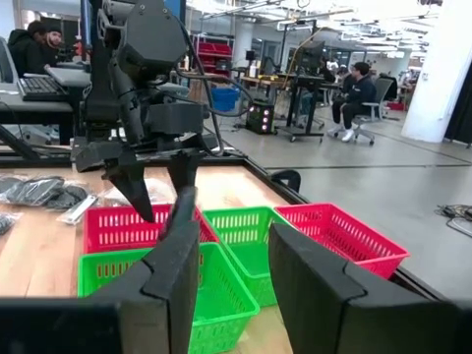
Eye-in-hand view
How far from the tips of my gripper is the green tray located at column 226, row 306?
A: 89.9 centimetres B: 25.9 centimetres C: 48.2 centimetres D: 167.5 centimetres
Answer:
B
